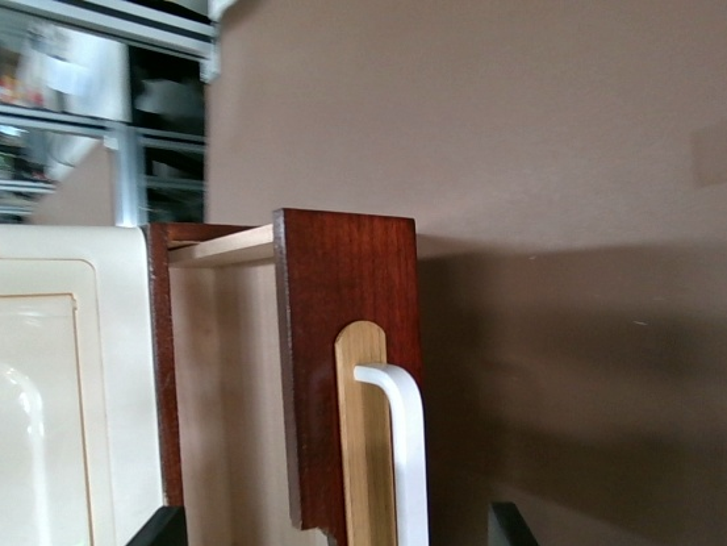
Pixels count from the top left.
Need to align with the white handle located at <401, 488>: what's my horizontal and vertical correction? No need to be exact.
right: 25 mm, then down: 27 mm
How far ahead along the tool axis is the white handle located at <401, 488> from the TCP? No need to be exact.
49 mm
